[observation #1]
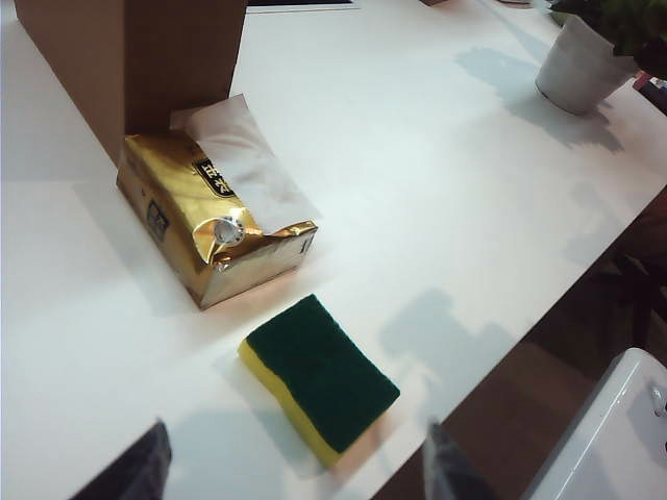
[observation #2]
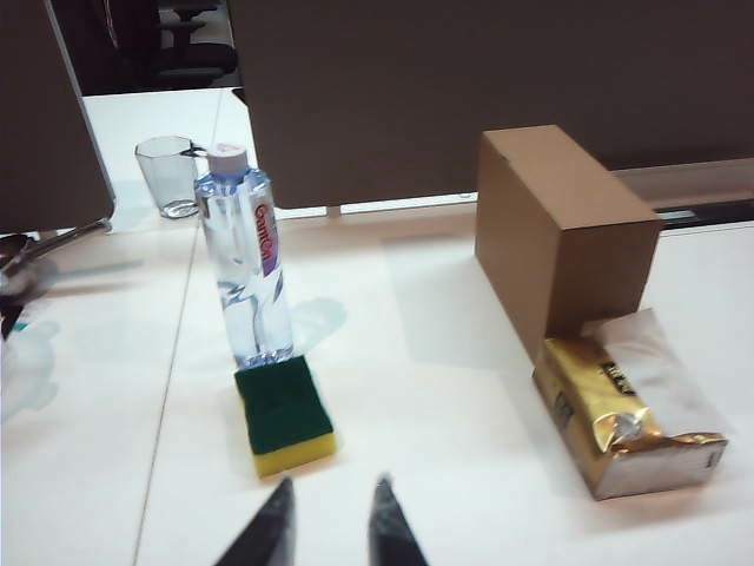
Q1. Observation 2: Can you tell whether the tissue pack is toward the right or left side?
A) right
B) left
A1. A

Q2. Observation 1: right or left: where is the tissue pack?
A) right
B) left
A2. B

